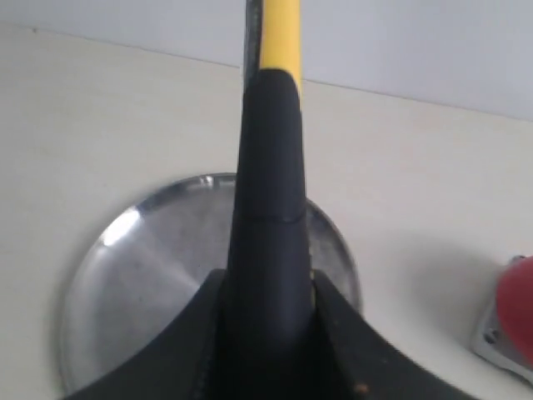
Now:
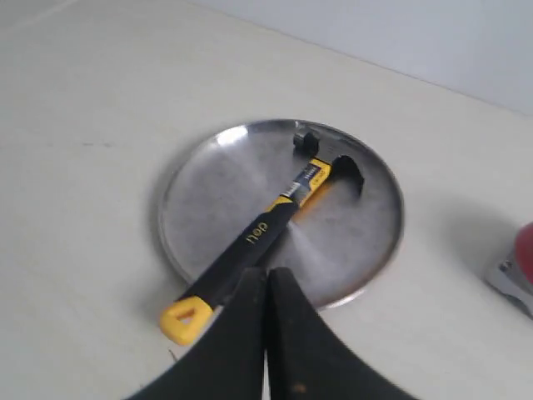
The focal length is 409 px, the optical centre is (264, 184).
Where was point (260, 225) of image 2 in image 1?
hidden
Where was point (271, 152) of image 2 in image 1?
[195, 222]
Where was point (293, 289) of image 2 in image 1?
on the gripper
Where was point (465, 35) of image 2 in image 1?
[392, 34]
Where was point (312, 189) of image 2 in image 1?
hidden
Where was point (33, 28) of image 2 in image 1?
out of view
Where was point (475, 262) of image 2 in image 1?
[456, 326]
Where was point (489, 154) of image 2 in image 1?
[447, 170]
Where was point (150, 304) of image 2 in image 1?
out of view
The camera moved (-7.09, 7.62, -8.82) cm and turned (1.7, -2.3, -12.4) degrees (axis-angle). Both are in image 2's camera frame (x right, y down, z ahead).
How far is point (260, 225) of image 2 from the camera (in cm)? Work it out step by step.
Match in image 1: hidden, so can't triangulate
Depth ≈ 40.2 cm
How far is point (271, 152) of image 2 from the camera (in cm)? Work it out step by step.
Match in image 1: (195, 222)
Lens distortion: small
Corrected for the turn = (195, 222) rotated by (-1.7, 2.3, 12.4) degrees = (204, 220)
Shift in y = 220 − 152 = 68 px
Pixels from centre = 220 − 184 = 36 px
Depth = (focal length × move down − pixels from centre × move ahead) ÷ shift = (409 × 7.62 − 36 × (-8.82)) ÷ 68 = (3116.58 − (-317.52)) ÷ 68 = 3434.1 ÷ 68 = 50.5 cm
